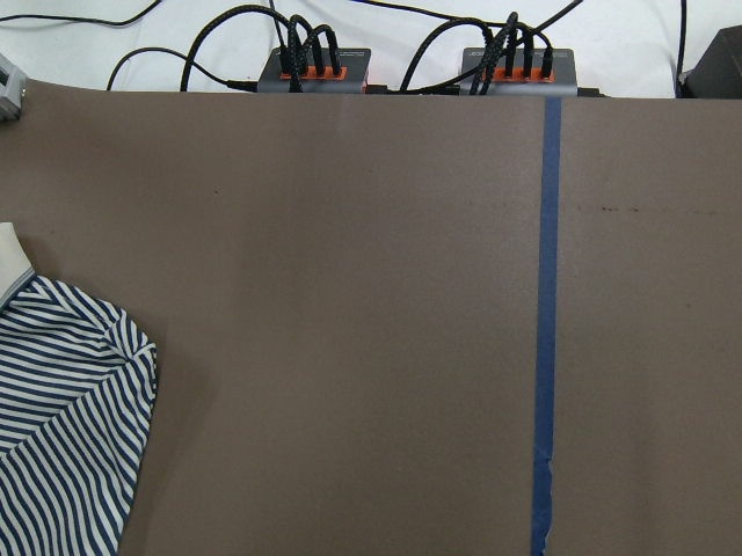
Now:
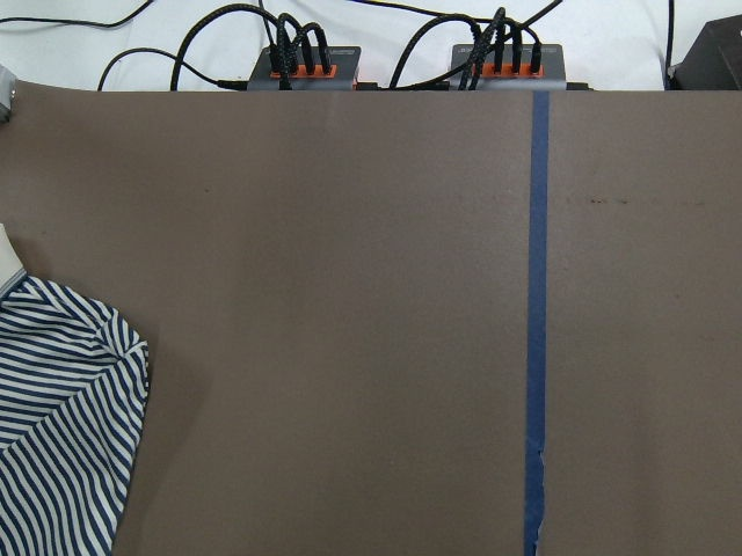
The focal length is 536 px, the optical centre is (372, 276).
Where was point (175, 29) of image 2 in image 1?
[185, 29]
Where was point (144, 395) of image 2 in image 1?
[151, 397]
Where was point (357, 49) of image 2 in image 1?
[367, 51]
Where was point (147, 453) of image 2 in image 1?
[154, 455]
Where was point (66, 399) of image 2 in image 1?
[74, 399]
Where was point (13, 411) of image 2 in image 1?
[19, 411]
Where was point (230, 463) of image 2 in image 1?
[237, 467]
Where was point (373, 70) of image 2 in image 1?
[383, 72]
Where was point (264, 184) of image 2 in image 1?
[274, 187]
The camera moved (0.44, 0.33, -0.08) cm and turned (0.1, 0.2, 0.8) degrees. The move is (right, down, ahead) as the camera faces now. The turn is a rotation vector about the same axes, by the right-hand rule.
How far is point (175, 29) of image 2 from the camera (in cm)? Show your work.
Match in image 1: (185, 29)
Lens distortion: small
Corrected for the turn = (185, 29) rotated by (-0.1, -0.2, -0.8) degrees = (180, 32)
Parallax in x = 180 − 175 = 5 px, too small to triangulate
Estimated depth ≈ 54.4 cm
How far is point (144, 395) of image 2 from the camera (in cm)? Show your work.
Match in image 1: (151, 397)
Lens distortion: small
Corrected for the turn = (151, 397) rotated by (-0.1, -0.2, -0.8) degrees = (150, 401)
Parallax in x = 150 − 144 = 6 px, too small to triangulate
Estimated depth ≈ 31.7 cm
